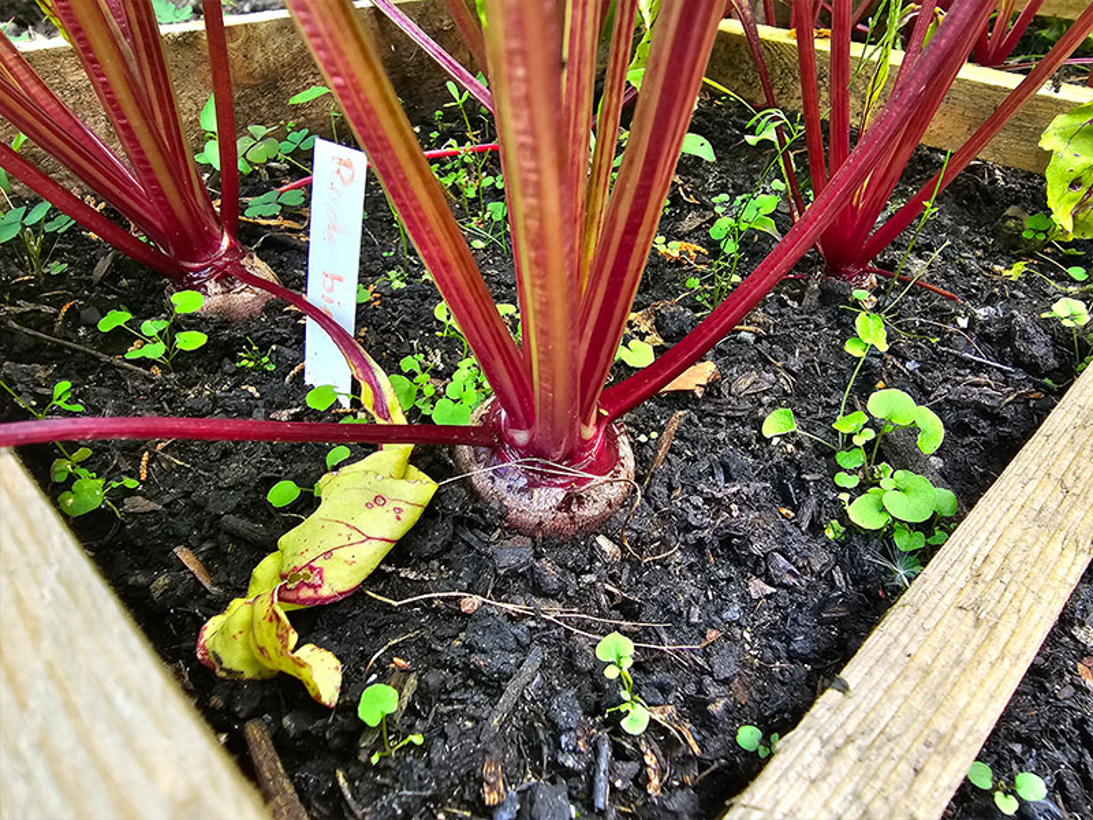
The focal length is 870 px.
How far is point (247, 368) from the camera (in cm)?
39.1
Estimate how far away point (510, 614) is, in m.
0.30
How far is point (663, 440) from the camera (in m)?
0.36
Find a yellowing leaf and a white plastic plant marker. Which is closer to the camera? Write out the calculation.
Yellowing leaf: at (317, 573), depth ≈ 28.8 cm
White plastic plant marker: at (334, 257), depth ≈ 34.6 cm
Depths: 28.8 < 34.6
Closer: yellowing leaf
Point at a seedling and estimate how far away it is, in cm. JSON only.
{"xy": [159, 330], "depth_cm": 39.0}
